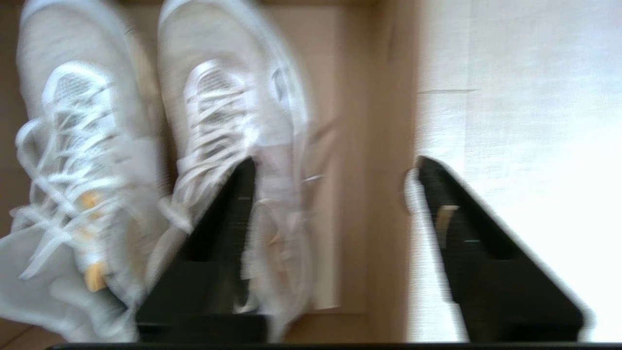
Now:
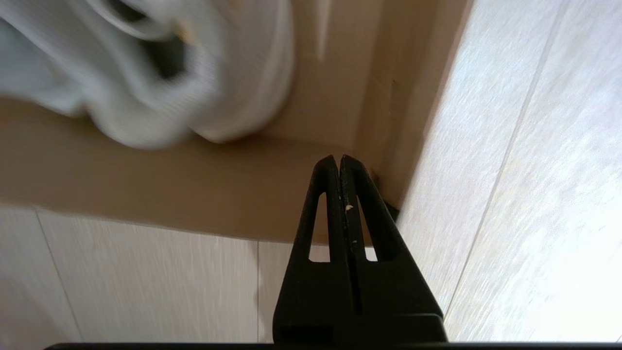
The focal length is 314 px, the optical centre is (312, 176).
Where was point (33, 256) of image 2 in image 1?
out of view
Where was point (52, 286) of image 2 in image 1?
out of view
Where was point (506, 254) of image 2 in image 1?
out of view
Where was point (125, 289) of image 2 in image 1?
out of view
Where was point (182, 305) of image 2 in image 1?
out of view
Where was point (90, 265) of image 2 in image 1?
out of view
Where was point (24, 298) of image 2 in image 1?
out of view
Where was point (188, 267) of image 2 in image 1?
out of view
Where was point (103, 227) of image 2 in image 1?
out of view
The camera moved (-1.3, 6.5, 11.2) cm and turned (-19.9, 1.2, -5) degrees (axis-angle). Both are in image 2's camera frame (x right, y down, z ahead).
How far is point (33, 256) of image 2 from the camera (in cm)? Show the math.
In image 1: out of view, so can't triangulate
Depth ≈ 31.7 cm
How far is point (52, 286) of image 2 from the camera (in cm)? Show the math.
In image 1: out of view, so can't triangulate
Depth ≈ 33.9 cm
